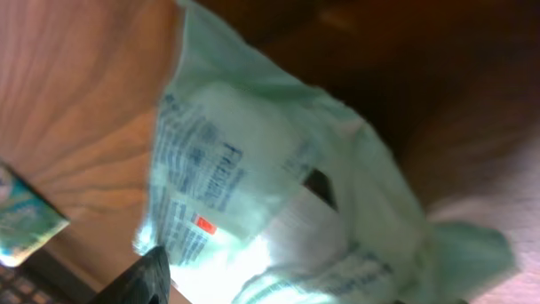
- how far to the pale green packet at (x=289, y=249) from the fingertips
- 29 mm
